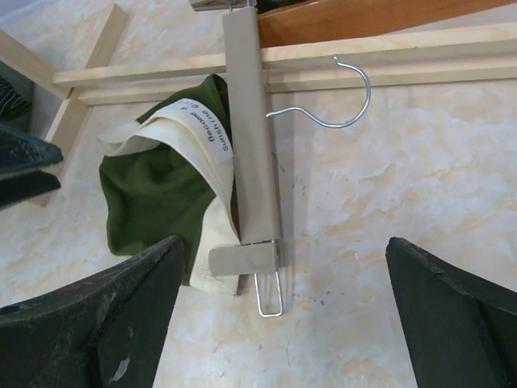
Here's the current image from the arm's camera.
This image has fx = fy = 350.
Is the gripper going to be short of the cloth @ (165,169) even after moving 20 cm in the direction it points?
no
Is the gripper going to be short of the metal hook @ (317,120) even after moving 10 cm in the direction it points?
yes
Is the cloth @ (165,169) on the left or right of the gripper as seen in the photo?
Left!
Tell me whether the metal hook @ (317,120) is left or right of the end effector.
Looks like right.
